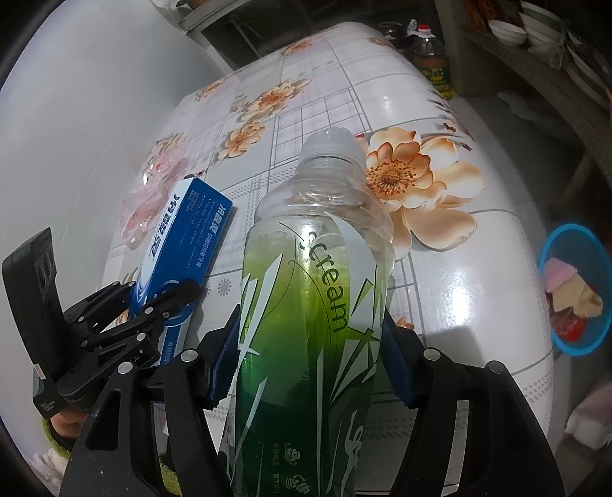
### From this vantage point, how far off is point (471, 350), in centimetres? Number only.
9.1

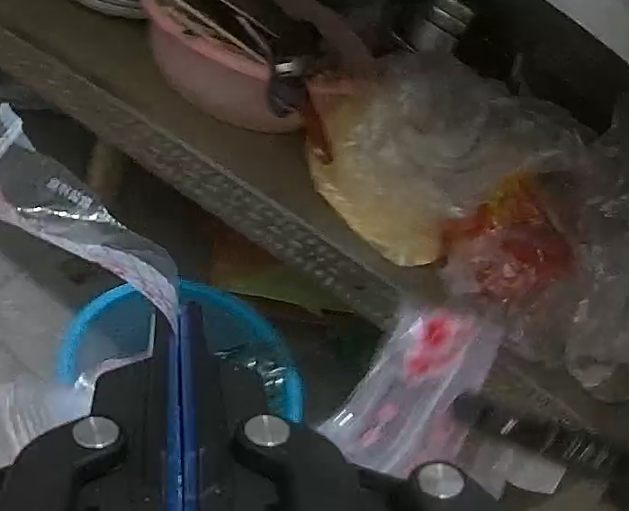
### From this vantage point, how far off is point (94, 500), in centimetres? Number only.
7.0

